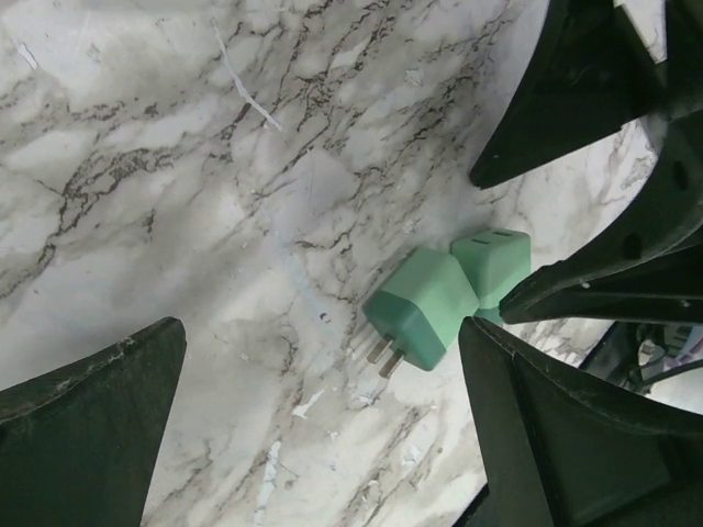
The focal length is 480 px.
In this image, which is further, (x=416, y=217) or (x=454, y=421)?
(x=454, y=421)

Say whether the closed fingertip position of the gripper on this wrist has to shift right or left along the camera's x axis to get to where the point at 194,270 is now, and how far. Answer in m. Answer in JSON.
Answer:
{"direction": "left", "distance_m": 0.049}

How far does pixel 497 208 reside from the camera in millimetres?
273

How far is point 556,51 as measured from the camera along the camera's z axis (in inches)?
7.25

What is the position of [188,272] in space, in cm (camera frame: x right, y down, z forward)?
(-6.0, 0.3, 17.3)

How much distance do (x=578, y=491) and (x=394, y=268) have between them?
16.1 cm

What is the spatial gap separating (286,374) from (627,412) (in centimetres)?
15.4

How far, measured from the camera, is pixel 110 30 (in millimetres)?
141

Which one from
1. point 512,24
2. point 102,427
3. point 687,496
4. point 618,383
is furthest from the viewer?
point 618,383

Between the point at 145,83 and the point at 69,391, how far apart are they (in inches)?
4.10

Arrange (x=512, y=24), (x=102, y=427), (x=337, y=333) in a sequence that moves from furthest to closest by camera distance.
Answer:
(x=512, y=24) → (x=337, y=333) → (x=102, y=427)

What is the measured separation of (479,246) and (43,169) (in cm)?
19.0

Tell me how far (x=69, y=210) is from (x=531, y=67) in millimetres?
185

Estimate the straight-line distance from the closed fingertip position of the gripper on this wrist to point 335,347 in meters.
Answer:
0.08

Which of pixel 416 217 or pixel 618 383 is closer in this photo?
pixel 416 217

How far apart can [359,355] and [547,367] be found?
0.14 m

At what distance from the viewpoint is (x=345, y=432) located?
24.0cm

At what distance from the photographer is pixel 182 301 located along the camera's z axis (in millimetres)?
174

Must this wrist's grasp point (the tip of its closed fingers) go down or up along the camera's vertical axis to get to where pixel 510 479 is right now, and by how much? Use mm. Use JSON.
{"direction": "down", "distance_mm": 29}

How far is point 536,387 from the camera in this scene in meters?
0.10

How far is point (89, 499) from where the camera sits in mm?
90

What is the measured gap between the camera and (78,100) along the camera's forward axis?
0.14 m

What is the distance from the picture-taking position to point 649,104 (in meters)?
0.19

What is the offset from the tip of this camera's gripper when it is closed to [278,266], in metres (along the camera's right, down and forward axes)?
(-0.021, -0.019, 0.046)

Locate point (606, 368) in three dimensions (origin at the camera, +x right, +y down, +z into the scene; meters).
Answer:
(0.225, 0.092, 0.417)

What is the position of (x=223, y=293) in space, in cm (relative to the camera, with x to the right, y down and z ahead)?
(-4.9, 1.2, 18.3)
